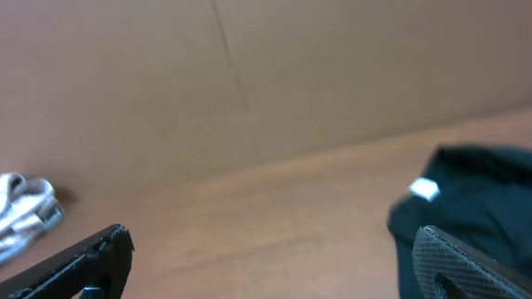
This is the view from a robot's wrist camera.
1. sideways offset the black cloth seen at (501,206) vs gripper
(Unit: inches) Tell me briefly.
9.0 inches right, approximately.
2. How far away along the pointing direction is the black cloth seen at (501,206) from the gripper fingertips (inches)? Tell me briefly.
6.8 inches in the pointing direction.
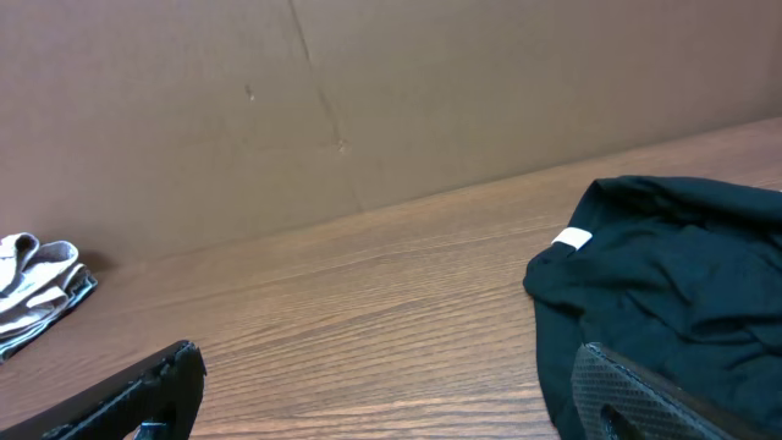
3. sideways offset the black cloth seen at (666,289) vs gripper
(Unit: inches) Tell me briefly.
8.0 inches right, approximately.
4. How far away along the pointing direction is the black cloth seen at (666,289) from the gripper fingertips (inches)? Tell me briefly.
6.7 inches in the pointing direction.
